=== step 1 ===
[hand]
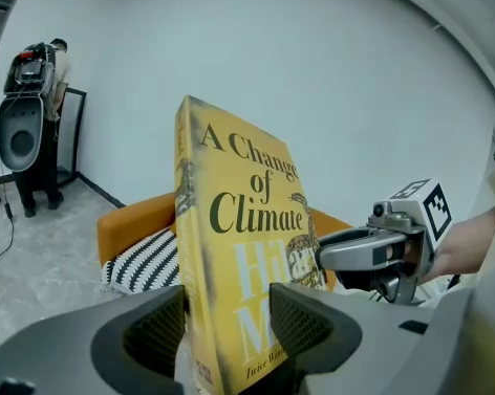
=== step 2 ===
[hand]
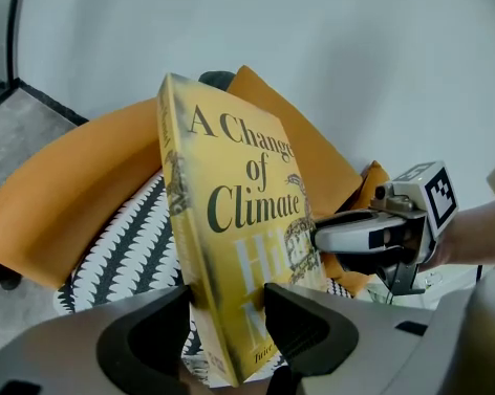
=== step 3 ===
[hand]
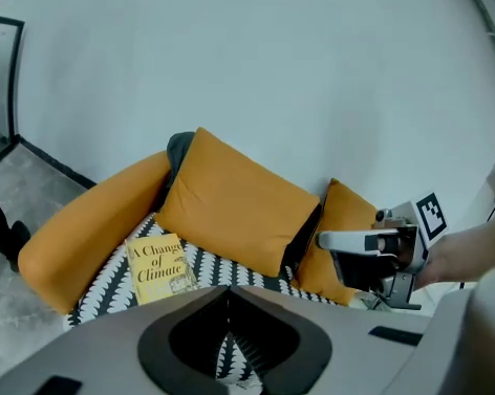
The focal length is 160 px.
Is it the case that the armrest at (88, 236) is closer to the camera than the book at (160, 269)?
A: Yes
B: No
A
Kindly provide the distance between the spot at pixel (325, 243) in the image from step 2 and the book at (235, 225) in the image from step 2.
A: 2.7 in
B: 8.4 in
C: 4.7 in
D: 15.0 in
C
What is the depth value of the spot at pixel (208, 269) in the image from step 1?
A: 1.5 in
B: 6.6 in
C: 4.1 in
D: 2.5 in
C
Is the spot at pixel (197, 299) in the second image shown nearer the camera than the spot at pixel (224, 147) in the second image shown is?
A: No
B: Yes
B
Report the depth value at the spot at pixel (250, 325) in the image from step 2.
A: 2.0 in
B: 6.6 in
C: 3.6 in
C
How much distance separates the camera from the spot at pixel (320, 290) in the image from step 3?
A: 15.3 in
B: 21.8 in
B
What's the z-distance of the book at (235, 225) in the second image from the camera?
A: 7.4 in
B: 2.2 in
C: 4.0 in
C
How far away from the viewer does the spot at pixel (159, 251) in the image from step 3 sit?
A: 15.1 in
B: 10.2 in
A
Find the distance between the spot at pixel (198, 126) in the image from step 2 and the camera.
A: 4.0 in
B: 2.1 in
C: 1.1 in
A
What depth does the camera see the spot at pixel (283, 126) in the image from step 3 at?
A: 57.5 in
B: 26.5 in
B
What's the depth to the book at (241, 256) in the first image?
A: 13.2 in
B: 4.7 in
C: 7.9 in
B
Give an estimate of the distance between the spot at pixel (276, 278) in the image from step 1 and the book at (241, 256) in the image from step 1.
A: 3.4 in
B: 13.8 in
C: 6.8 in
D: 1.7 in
D
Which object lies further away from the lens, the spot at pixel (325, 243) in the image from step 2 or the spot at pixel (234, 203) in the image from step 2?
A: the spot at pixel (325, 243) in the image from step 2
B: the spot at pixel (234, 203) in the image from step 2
A
